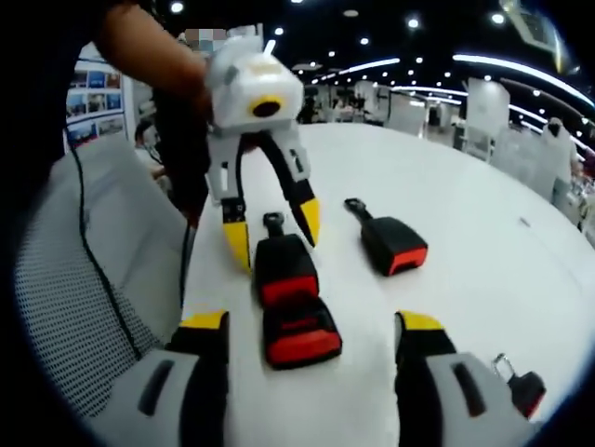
the surface at x=374, y=331 z-depth: 13.6 centimetres
the surface at x=298, y=68 vs the surface at x=144, y=181 closest: the surface at x=144, y=181
sensor-to-surface at x=348, y=142 distance: 71.5 centimetres
the surface at x=317, y=229 vs the surface at x=339, y=101 nearer camera: the surface at x=317, y=229
the surface at x=316, y=137 depth (from camera): 82.7 centimetres
